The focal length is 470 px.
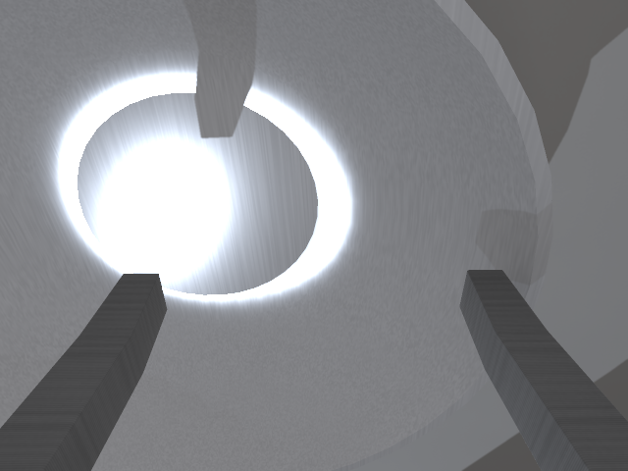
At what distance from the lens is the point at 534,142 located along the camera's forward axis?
8.3cm

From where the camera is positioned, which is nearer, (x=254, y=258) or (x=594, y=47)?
(x=594, y=47)

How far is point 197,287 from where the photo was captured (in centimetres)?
15.6

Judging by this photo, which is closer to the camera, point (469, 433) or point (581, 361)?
point (581, 361)

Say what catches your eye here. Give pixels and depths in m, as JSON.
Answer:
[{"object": "bowl", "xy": [265, 215], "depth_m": 0.140}]

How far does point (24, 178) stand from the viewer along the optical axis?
0.127 metres

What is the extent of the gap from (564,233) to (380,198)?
6.9 cm

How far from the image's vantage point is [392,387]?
14.3 centimetres

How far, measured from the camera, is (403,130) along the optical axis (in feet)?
0.363

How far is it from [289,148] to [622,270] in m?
0.126

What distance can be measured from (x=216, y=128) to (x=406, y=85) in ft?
0.171

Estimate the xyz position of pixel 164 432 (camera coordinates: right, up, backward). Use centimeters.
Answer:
(-5.0, -6.5, -15.5)

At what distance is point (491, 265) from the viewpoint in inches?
4.44

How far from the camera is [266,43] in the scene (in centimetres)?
10.6

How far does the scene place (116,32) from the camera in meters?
0.104

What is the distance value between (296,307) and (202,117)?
7.0 centimetres

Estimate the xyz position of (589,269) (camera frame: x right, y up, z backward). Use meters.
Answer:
(0.096, -0.012, -0.164)
